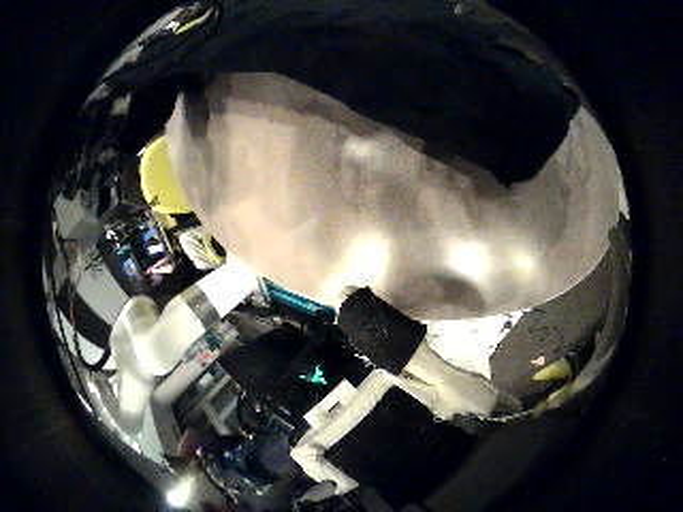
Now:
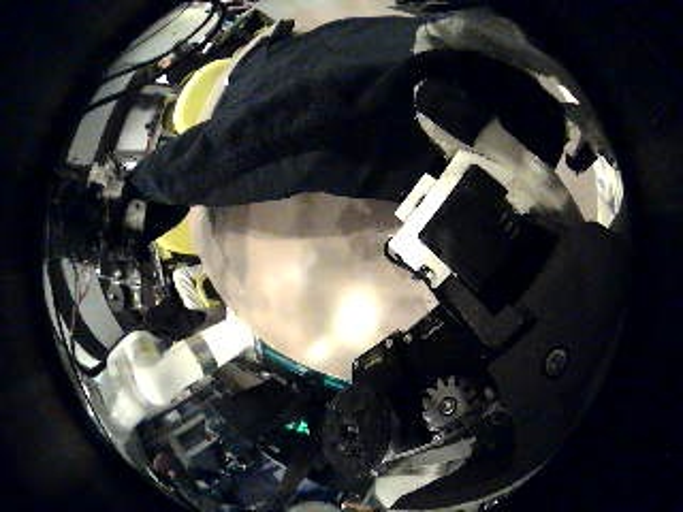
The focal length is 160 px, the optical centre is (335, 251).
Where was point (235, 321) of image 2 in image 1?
[234, 262]
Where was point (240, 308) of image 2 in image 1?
[234, 243]
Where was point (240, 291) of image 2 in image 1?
[226, 216]
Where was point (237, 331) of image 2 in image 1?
[238, 275]
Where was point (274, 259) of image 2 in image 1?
[256, 149]
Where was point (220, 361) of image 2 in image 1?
[222, 311]
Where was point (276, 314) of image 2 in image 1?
[269, 232]
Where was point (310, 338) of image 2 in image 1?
[316, 257]
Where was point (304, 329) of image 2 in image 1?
[306, 245]
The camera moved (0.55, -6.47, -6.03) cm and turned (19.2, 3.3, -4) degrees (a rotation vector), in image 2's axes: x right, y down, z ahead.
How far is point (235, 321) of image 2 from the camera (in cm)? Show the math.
Same point in image 1: (234, 262)
Lens distortion: too large to triangulate
Depth ~ 35.9 cm
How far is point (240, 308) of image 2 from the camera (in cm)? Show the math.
Same point in image 1: (234, 243)
Lens distortion: too large to triangulate
Depth ~ 26.9 cm
